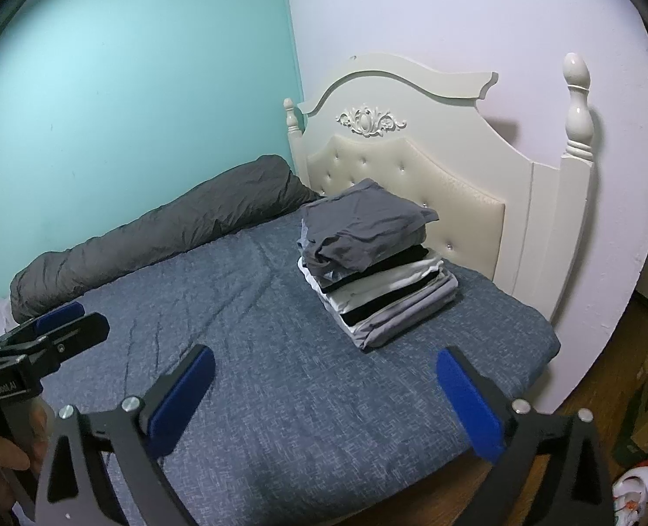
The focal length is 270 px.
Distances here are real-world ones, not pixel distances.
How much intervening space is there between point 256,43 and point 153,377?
5.613 ft

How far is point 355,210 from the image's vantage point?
518 mm

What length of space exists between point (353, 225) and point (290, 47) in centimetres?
153.1

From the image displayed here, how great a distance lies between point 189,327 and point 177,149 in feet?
3.529

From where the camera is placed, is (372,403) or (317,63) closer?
(372,403)

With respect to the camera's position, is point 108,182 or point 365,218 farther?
point 108,182

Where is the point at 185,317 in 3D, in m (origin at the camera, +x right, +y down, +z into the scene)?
(-0.400, 0.155, 0.689)

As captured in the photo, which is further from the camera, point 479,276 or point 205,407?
point 479,276

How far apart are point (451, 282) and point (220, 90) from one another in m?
1.489

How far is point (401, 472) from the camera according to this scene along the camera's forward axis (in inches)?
11.94

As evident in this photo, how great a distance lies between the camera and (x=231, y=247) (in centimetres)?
103.7

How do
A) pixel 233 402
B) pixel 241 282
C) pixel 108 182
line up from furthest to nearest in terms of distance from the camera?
pixel 108 182
pixel 241 282
pixel 233 402

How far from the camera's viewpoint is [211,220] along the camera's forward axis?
1102 millimetres

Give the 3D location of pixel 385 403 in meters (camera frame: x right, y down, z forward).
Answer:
(0.107, 0.245, 0.412)

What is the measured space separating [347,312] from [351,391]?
153 millimetres

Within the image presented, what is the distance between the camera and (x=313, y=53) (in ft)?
3.006

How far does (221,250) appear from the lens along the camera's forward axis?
1035 mm

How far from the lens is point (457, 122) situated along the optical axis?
0.543 metres

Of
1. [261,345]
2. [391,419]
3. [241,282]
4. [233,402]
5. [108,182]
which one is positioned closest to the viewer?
[391,419]

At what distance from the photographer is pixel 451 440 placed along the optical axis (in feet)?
1.055

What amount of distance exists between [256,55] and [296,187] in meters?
0.920

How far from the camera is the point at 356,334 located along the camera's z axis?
50.8 cm

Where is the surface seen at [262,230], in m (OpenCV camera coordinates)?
(-0.266, -0.142, 1.142)
